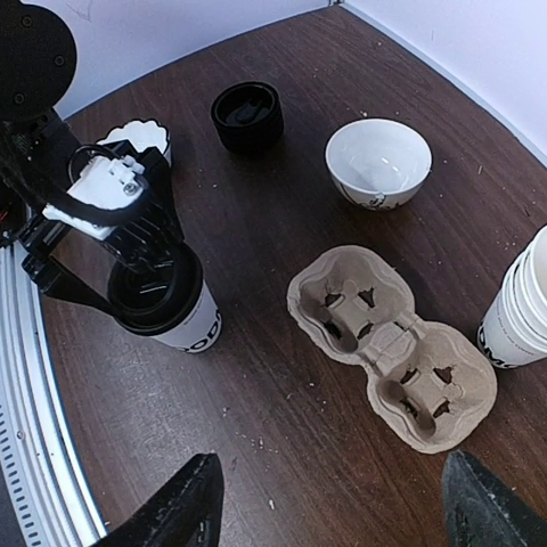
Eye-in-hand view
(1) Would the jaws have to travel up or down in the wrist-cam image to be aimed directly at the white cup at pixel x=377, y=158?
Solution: Up, in the image.
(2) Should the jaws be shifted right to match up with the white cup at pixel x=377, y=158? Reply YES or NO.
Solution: YES
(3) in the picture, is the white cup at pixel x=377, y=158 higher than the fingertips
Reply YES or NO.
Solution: YES.
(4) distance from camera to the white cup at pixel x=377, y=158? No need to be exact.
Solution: Maybe 46cm.
